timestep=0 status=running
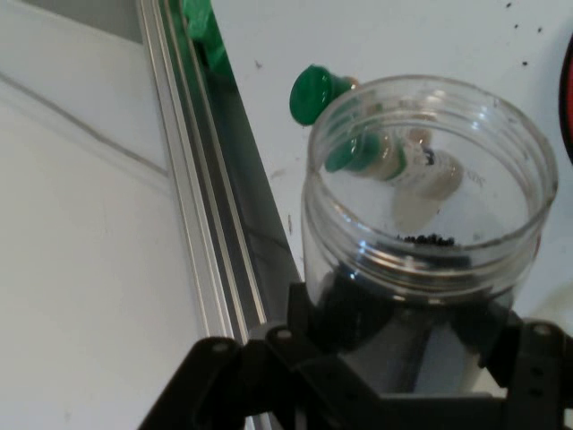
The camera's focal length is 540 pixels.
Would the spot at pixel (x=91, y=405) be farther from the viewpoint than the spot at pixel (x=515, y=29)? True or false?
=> true
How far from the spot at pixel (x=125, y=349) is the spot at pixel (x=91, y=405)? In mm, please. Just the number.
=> 67
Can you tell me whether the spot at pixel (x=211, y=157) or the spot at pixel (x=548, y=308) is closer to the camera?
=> spot at pixel (x=548, y=308)
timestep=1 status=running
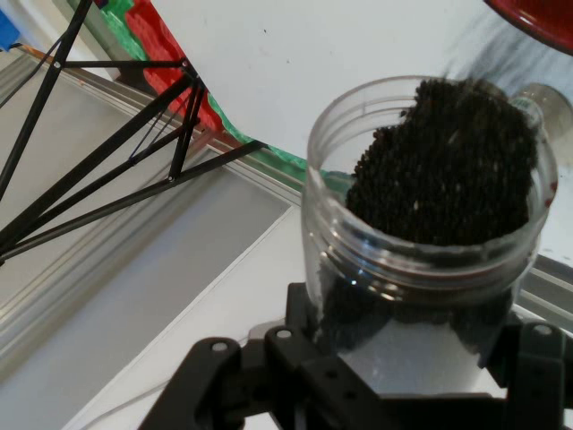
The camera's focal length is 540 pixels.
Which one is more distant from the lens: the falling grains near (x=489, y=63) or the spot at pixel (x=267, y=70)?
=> spot at pixel (x=267, y=70)
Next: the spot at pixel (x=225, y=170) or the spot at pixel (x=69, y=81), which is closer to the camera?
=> spot at pixel (x=225, y=170)
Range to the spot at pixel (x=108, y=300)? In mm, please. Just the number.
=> 992
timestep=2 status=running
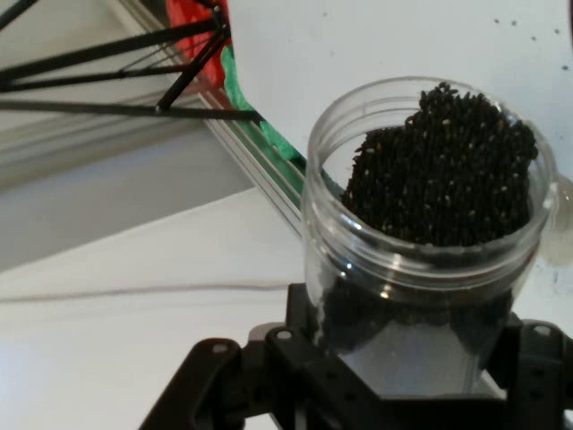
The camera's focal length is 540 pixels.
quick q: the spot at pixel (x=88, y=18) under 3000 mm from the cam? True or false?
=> true
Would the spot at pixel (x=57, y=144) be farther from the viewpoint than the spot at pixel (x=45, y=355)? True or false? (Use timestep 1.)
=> true
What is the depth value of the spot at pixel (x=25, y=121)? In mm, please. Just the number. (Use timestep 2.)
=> 1032
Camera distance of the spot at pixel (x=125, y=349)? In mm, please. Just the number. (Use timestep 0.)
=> 567
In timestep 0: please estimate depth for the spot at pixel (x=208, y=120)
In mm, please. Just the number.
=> 739
